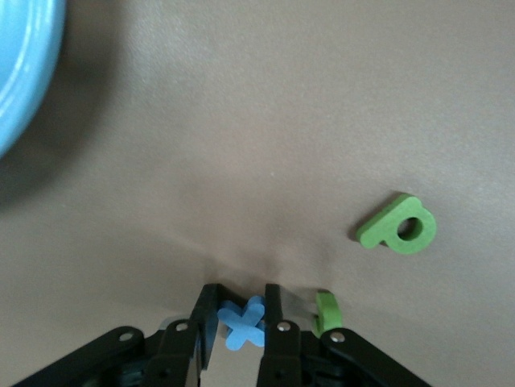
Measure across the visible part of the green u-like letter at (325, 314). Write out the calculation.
Physical size: about 1.2 cm
Endpoints: (316, 314), (341, 314)
Apparent size = 341 - 316 = 25 px
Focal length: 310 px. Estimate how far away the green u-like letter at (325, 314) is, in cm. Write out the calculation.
Depth = focal length * physical size / apparent size = 310 * 1.2 / 25 = 14.9 cm
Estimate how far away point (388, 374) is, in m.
0.091
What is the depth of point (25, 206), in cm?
14.7
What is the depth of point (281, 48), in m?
0.132
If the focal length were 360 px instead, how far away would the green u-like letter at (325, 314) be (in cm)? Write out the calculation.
Depth = focal length * physical size / apparent size = 360 * 1.2 / 25 = 17.3 cm
